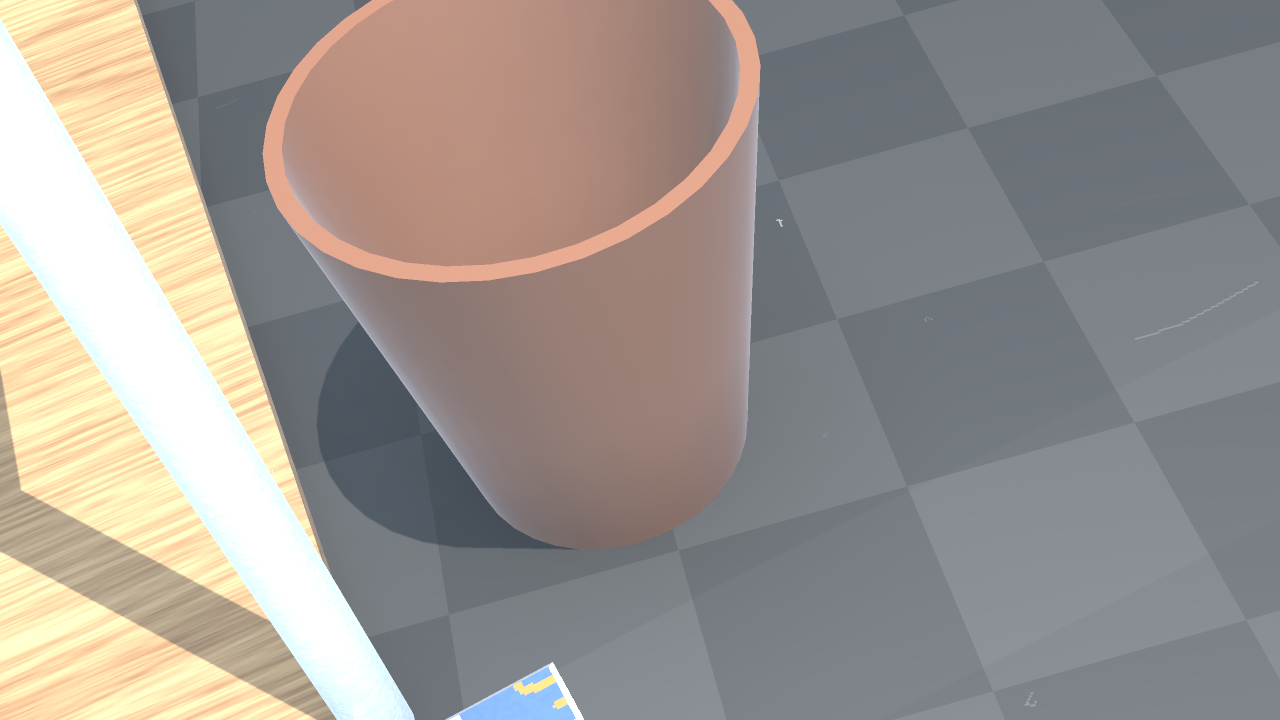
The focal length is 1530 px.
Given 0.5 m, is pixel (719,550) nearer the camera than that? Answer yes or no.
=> Yes.
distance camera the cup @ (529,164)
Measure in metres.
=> Roughly 0.282 m.
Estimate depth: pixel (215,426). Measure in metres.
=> Roughly 0.194 m.
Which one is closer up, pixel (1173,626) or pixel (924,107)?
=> Pixel (1173,626).
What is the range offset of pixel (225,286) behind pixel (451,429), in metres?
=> Roughly 0.078 m.
